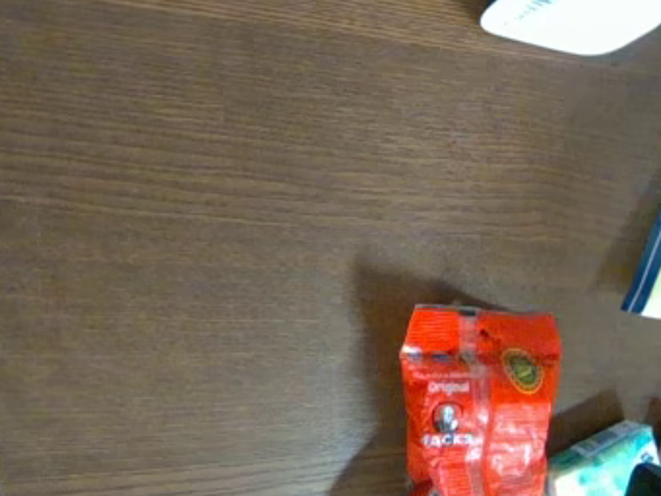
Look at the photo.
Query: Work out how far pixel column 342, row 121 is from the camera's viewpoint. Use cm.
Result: 35.3 centimeters.
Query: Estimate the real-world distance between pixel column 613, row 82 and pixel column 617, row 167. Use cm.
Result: 5.2 centimeters.
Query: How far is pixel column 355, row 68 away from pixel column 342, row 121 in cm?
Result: 3.0 centimeters.
